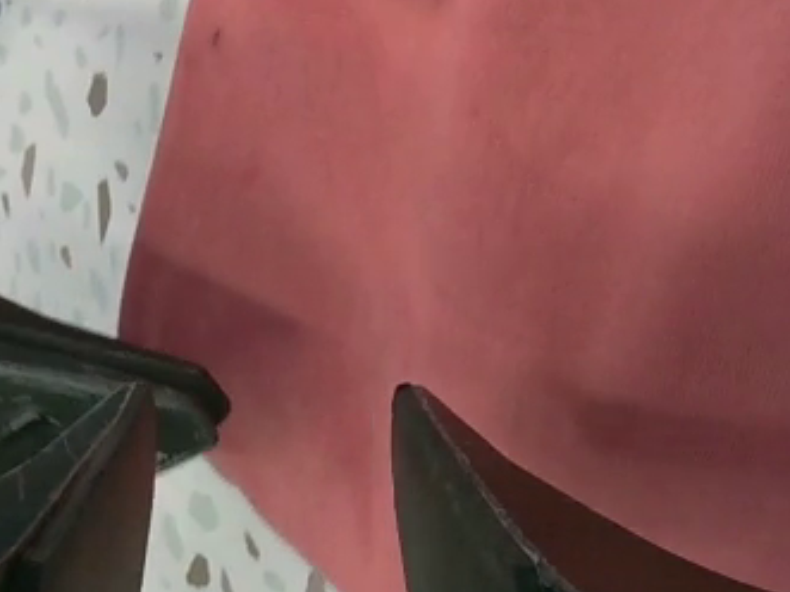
Operator: Am I, at my fingertips, closer than 0.16m to the cloth at (597,113)?
[a] Yes [b] No
Robot: a
